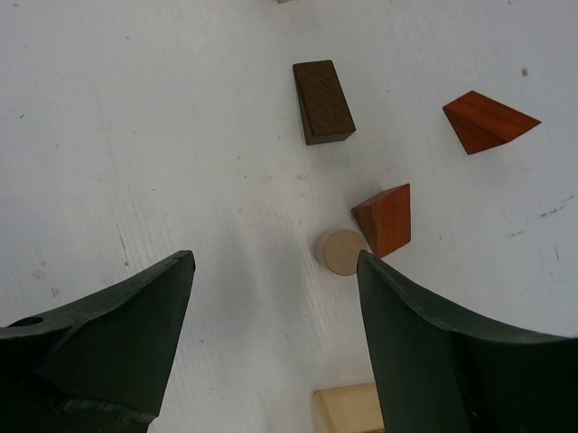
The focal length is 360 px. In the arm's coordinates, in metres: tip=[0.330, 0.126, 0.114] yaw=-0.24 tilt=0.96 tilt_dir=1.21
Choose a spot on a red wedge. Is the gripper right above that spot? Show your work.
Red wedge: pixel (488, 121)
Spot straight below the gripper: (257, 253)
Error right in the image ≈ 0.156 m
Error up in the image ≈ 0.092 m
Image right, in the arm's axes = (cos(yaw), sin(yaw)) = (cos(-0.24), sin(-0.24)) = (0.971, -0.238)
Image up, in the arm's axes = (-sin(yaw), cos(yaw)) = (0.238, 0.971)
Move = error right × image right + error up × image up = 0.156 × (0.971, -0.238) + 0.092 × (0.238, 0.971) = (0.173, 0.052) m
New position = tip + move = (0.330, 0.126) + (0.173, 0.052) = (0.503, 0.178) m
Length of the move = √(0.173² + 0.052²) = 0.181 m
Lined up (within 0.02 m)? 0.181 ≥ 0.02, so no
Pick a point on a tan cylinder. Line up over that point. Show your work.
Tan cylinder: pixel (338, 252)
Spot straight below the gripper: (257, 253)
Error right in the image ≈ 0.048 m
Error up in the image ≈ 0.001 m
Image right, in the arm's axes = (cos(yaw), sin(yaw)) = (cos(-0.24), sin(-0.24)) = (0.971, -0.238)
Image up, in the arm's axes = (-sin(yaw), cos(yaw)) = (0.238, 0.971)
Move = error right × image right + error up × image up = 0.048 × (0.971, -0.238) + 0.001 × (0.238, 0.971) = (0.047, -0.010) m
New position = tip + move = (0.330, 0.126) + (0.047, -0.010) = (0.377, 0.116) m
Length of the move = √(0.047² + (-0.010)²) = 0.048 m
Already lined up (within 0.02 m)? 0.048 ≥ 0.02, so no
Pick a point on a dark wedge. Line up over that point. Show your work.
Dark wedge: pixel (322, 102)
Spot straight below the gripper: (257, 253)
Error right in the image ≈ 0.041 m
Error up in the image ≈ 0.102 m
Image right, in the arm's axes = (cos(yaw), sin(yaw)) = (cos(-0.24), sin(-0.24)) = (0.971, -0.238)
Image up, in the arm's axes = (-sin(yaw), cos(yaw)) = (0.238, 0.971)
Move = error right × image right + error up × image up = 0.041 × (0.971, -0.238) + 0.102 × (0.238, 0.971) = (0.064, 0.089) m
New position = tip + move = (0.330, 0.126) + (0.064, 0.089) = (0.394, 0.215) m
Length of the move = √(0.064² + 0.089²) = 0.110 m
Already lined up (within 0.02 m)? 0.110 ≥ 0.02, so no
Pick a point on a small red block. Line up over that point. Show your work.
Small red block: pixel (386, 219)
Spot straight below the gripper: (257, 253)
Error right in the image ≈ 0.080 m
Error up in the image ≈ 0.023 m
Image right, in the arm's axes = (cos(yaw), sin(yaw)) = (cos(-0.24), sin(-0.24)) = (0.971, -0.238)
Image up, in the arm's axes = (-sin(yaw), cos(yaw)) = (0.238, 0.971)
Move = error right × image right + error up × image up = 0.080 × (0.971, -0.238) + 0.023 × (0.238, 0.971) = (0.083, 0.003) m
New position = tip + move = (0.330, 0.126) + (0.083, 0.003) = (0.413, 0.129) m
Length of the move = √(0.083² + 0.003²) = 0.083 m
Already lined up (within 0.02 m)? 0.083 ≥ 0.02, so no
